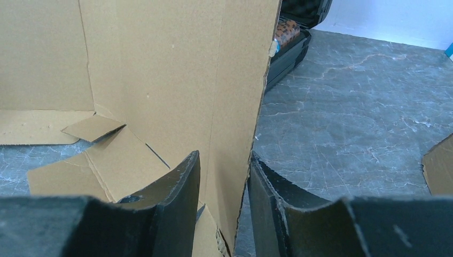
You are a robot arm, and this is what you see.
**Question:** gripper has to go left to reach the cardboard at (135, 64)?
1. No
2. Yes
**Answer:** 2.

**Question:** How far does the hand need to go straight ahead to be even with the cardboard at (135, 64)?
1. 124 millimetres
2. 181 millimetres
**Answer:** 1.

**Question:** Fingertips to the case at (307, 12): how far?
1. 350 millimetres
2. 203 millimetres
**Answer:** 1.

